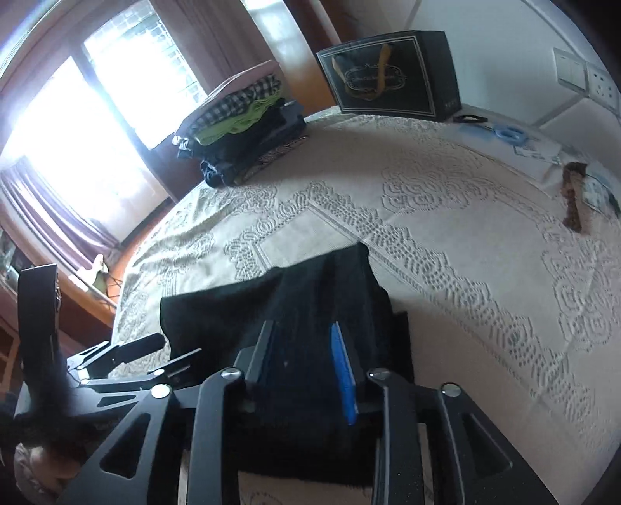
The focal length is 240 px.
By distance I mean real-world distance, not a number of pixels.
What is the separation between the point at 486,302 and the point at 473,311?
1.3cm

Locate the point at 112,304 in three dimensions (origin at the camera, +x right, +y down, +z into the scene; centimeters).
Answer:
(-189.7, 40.3, 173.1)

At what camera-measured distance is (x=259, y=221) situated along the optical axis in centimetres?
31.2

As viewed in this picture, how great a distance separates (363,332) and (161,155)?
1638 millimetres

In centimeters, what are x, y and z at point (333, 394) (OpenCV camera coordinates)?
(1.7, 8.3, 13.4)

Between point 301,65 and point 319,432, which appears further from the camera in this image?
point 301,65

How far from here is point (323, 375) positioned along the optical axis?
0.475ft

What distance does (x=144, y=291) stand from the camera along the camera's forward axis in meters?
0.339

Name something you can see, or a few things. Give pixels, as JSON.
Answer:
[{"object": "window", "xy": [78, 128]}]

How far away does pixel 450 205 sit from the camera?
0.197 metres

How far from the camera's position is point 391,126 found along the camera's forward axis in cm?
34.9

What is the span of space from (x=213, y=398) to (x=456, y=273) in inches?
6.96

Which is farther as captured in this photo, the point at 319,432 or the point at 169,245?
the point at 169,245

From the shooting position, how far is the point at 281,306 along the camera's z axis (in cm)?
18.9

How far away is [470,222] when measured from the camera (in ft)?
0.577

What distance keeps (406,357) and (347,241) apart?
0.403ft

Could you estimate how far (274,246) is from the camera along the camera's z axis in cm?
26.4

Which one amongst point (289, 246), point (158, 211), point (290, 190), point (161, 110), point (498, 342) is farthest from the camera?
point (158, 211)
